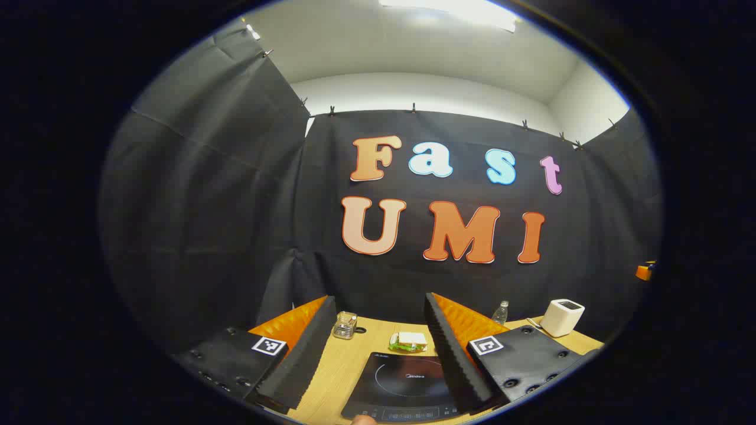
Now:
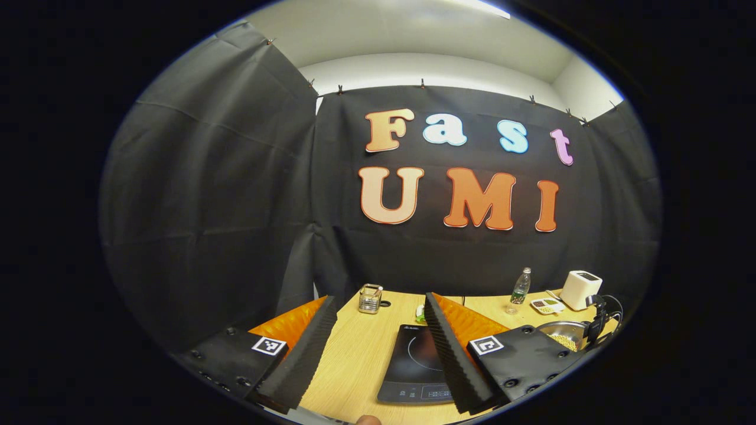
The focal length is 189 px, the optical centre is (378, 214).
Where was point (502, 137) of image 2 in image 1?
[489, 167]
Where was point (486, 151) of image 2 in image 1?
[472, 183]
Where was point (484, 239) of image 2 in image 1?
[464, 272]
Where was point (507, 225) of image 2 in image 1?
[488, 259]
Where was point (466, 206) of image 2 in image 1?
[447, 240]
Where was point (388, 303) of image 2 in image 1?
[364, 330]
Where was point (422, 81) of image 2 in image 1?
[413, 106]
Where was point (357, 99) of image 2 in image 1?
[347, 123]
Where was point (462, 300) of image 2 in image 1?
hidden
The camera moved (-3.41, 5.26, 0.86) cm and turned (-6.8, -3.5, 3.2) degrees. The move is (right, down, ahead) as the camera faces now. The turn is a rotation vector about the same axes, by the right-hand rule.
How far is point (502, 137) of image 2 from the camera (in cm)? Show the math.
Match in image 1: (489, 167)
Lens distortion: too large to triangulate
Depth by eye: about 73.3 cm
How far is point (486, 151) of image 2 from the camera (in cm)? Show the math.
Match in image 1: (472, 183)
Lens distortion: too large to triangulate
Depth by eye: about 75.3 cm
